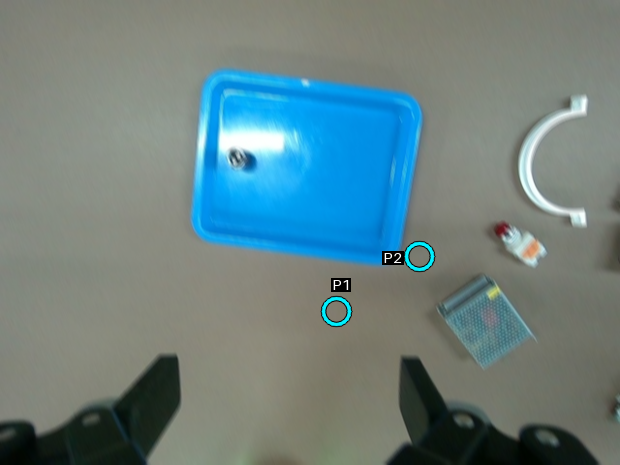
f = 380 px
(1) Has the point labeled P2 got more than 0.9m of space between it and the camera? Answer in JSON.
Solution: {"answer": false}
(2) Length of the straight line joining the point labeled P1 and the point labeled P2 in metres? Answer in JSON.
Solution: {"answer_m": 0.169}
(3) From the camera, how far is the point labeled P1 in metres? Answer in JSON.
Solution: {"answer_m": 0.644}
